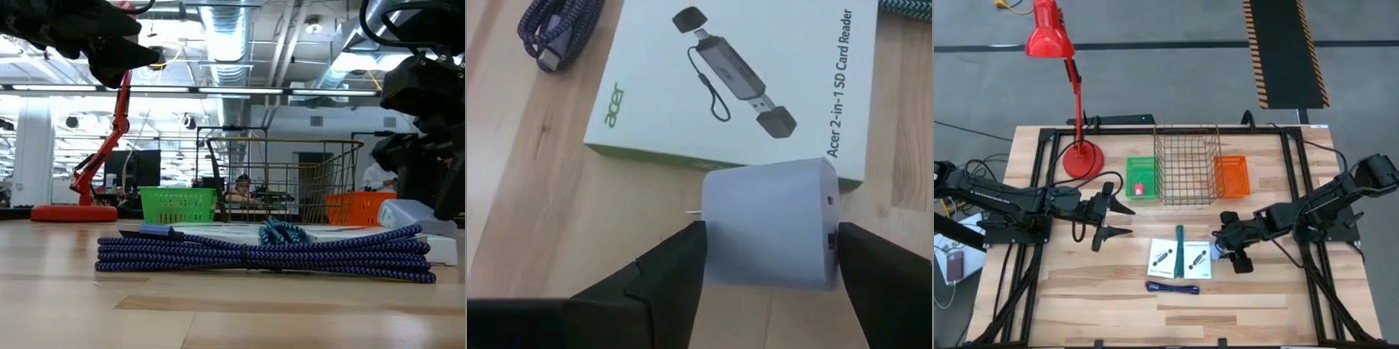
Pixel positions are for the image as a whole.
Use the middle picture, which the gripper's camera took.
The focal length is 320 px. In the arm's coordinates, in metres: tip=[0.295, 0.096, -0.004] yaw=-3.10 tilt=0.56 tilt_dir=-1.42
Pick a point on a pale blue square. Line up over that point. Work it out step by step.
Pale blue square: pixel (768, 236)
Spot straight below the gripper: (772, 232)
Error right in the image ~ -0.001 m
Error up in the image ~ -0.002 m
Image right, in the arm's axes = (cos(yaw), sin(yaw)) = (cos(-3.10), sin(-3.10)) = (-0.999, -0.042)
Image up, in the arm's axes = (-sin(yaw), cos(yaw)) = (0.042, -0.999)
Move = error right * image right + error up * image up = -0.001 * (-0.999, -0.042) + (-0.002) * (0.042, -0.999) = (0.001, 0.002) m
Goal = tip + move = (0.295, 0.096) + (0.001, 0.002) = (0.296, 0.098) m
Distance to move = sqrt(0.001**2 + 0.002**2) = 0.002 m
Lined up before the move (within 0.02 m)? 0.002 < 0.02, so yes
